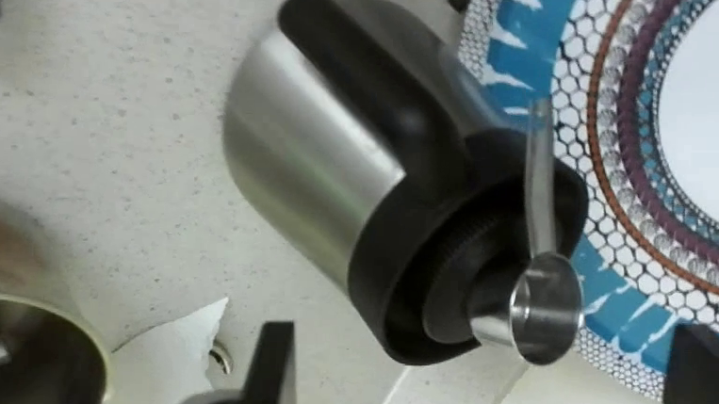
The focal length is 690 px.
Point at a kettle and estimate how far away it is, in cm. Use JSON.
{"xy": [397, 221], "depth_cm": 31.2}
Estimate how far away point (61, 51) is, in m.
0.34
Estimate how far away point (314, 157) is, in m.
0.35
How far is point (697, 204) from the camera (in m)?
0.45
